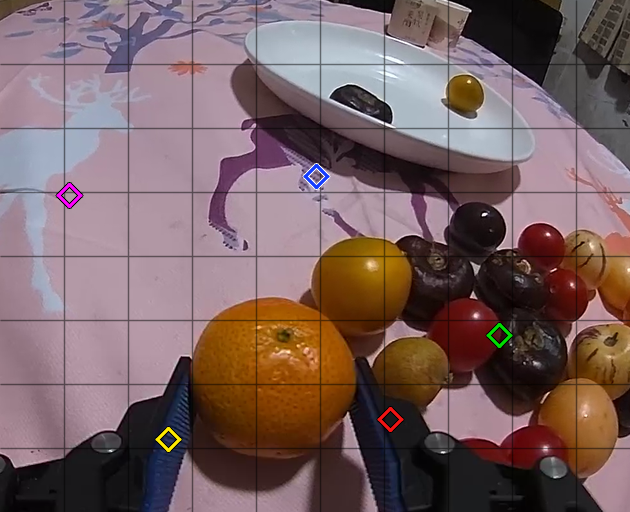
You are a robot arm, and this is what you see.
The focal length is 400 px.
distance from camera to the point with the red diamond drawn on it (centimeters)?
8.9 cm
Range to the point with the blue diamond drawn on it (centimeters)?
22.9 cm
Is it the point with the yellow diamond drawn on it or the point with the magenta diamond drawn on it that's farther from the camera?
The point with the magenta diamond drawn on it
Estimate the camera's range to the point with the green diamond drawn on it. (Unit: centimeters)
14.8 cm
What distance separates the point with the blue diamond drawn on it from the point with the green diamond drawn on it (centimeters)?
13.5 cm
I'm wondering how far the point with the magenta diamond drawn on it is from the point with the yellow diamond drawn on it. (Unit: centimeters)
14.5 cm
